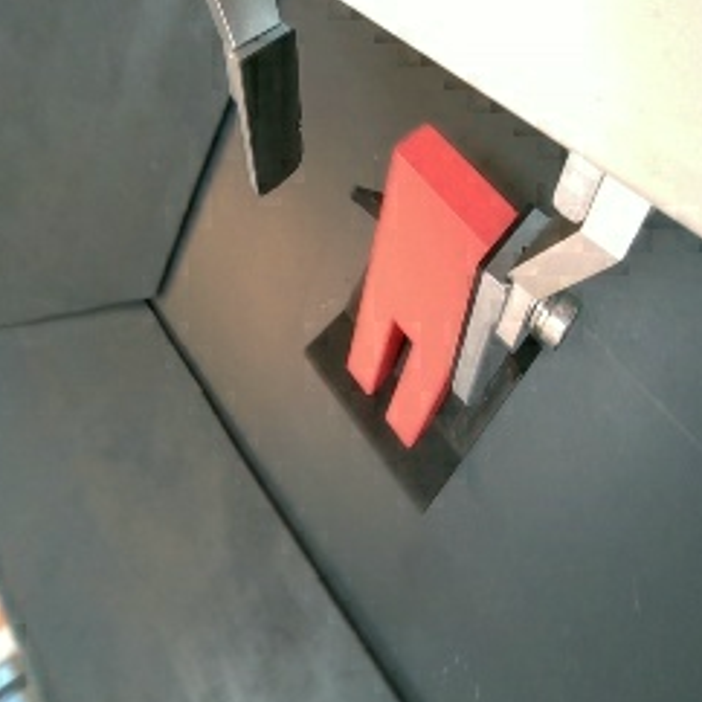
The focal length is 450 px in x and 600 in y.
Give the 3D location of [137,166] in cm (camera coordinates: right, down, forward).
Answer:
(-19.0, -12.3, 39.5)

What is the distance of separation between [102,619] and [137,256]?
24.2 cm

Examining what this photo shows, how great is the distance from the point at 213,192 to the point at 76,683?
322 mm

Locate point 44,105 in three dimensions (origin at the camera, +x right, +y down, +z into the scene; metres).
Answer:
(-0.254, -0.153, 0.366)

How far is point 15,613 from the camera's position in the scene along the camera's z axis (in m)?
0.36

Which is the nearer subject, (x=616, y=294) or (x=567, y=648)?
(x=616, y=294)

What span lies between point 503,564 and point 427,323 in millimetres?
159

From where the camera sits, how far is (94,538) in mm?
383

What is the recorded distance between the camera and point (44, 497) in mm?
392

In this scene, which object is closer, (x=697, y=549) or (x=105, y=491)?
(x=697, y=549)

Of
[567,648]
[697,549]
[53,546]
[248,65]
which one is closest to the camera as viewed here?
[248,65]

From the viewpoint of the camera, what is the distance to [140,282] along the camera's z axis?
1.454ft

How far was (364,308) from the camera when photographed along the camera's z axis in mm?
279

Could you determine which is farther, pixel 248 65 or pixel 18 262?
pixel 18 262

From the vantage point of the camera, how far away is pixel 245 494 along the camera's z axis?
0.40m

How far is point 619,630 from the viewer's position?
11.16 inches

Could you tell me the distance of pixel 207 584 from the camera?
37.6cm

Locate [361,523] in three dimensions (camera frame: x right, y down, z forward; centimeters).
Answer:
(0.8, 10.5, 36.8)

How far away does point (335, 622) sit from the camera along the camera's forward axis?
0.37m

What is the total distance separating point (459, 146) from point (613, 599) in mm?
237

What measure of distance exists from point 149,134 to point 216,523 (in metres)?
0.26

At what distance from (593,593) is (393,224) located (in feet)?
0.72

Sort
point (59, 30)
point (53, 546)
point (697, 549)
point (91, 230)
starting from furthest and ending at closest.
point (91, 230), point (53, 546), point (59, 30), point (697, 549)
